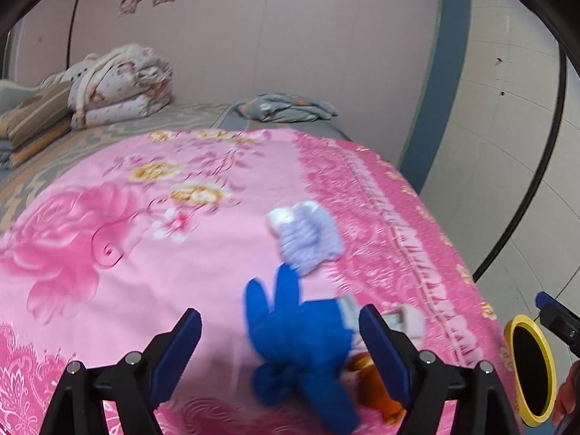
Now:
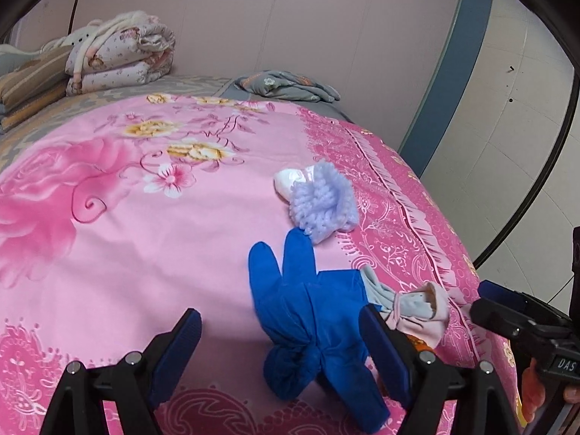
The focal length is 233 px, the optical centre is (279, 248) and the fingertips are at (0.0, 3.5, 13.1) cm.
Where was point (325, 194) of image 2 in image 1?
[307, 233]
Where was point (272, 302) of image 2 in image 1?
[263, 329]
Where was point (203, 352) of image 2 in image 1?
[207, 369]
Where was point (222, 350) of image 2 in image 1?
[222, 368]
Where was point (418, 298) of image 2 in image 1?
[391, 320]
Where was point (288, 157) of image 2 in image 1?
[281, 192]
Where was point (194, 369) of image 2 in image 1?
[200, 383]
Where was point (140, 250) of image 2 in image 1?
[154, 290]
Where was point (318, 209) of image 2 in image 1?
[303, 246]
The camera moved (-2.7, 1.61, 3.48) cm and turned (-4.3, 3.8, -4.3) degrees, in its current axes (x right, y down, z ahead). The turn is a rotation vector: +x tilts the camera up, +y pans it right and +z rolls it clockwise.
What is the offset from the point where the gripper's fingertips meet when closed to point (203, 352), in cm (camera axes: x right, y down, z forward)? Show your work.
In image 1: (207, 369)
Lens distortion: too large to triangulate
Depth by eye ≈ 12.3 cm
Right of the camera ≈ -4.5 cm
Down from the camera ≈ 6.2 cm
Offset = (right, down, depth) - fingertips = (-4.5, 6.2, 12.3) - (0.0, 3.5, 13.1) = (-4.5, 2.7, -0.8) cm
Between the fingers? no
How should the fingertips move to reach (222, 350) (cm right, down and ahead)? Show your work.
In image 1: (222, 368)
Lens distortion: too large to triangulate
Depth by eye ≈ 12.8 cm
Right of the camera ≈ -3.4 cm
Down from the camera ≈ 6.1 cm
Offset = (right, down, depth) - fingertips = (-3.4, 6.1, 12.8) - (0.0, 3.5, 13.1) = (-3.4, 2.6, -0.3) cm
Between the fingers? no
